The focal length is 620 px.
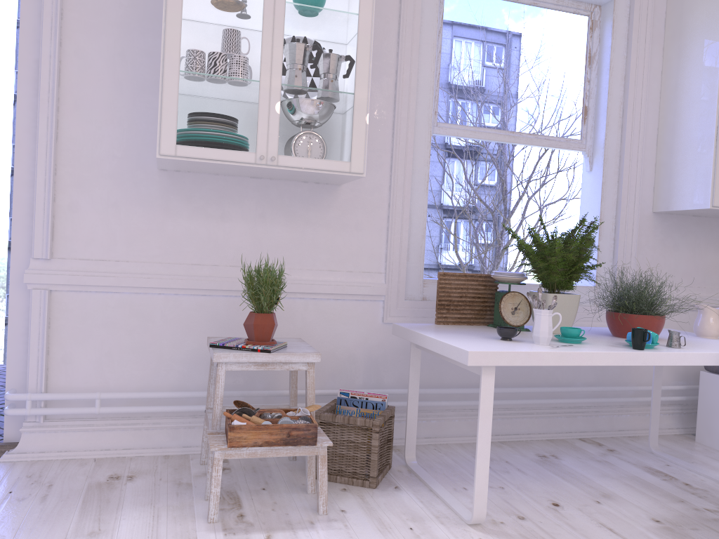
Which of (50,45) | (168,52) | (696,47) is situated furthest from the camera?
(696,47)

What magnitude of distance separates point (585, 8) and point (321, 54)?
1785mm

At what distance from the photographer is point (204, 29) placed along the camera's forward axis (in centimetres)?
235

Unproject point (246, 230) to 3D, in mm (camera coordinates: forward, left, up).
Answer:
(2821, 514, 177)

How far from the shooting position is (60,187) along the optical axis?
259 centimetres

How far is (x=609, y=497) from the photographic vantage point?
249 centimetres

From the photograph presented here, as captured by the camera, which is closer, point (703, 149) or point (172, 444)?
point (172, 444)

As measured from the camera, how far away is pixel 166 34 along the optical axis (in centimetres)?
231

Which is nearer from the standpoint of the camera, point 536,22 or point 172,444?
point 172,444

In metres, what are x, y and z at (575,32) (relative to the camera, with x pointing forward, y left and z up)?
(3.44, -1.19, 1.31)

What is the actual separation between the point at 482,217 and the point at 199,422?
3085 mm

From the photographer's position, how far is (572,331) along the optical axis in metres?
2.38

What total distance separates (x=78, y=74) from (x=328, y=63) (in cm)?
105

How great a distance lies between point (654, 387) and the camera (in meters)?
3.11

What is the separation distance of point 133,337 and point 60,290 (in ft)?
1.16

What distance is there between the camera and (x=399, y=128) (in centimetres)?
301

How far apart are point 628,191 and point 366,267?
1.56m

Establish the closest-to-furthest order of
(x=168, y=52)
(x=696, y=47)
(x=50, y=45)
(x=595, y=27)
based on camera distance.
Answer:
(x=168, y=52)
(x=50, y=45)
(x=696, y=47)
(x=595, y=27)

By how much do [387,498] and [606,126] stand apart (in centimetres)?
231

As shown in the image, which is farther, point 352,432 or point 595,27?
point 595,27

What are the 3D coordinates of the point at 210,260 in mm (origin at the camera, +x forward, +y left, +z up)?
(2783, 664, 39)

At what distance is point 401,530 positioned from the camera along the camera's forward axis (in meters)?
2.09

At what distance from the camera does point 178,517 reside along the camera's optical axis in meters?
2.09
